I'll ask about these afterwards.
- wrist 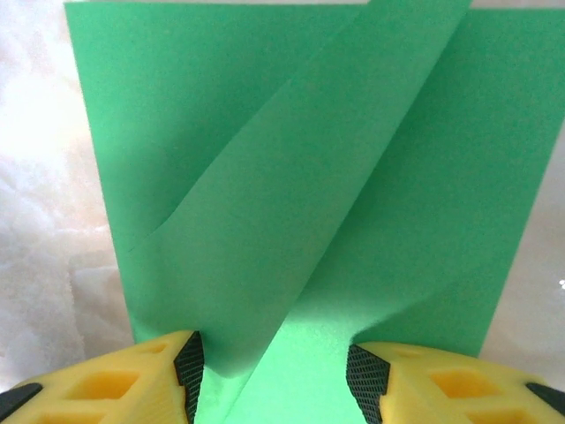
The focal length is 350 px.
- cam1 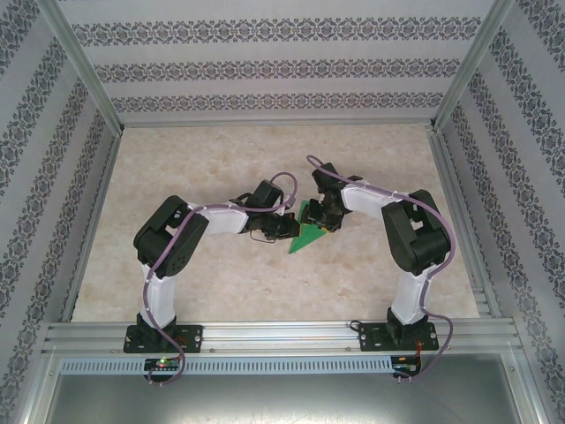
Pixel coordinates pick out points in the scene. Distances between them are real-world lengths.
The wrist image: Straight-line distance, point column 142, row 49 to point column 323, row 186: 0.05 metres.
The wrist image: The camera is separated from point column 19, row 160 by 0.09 metres.
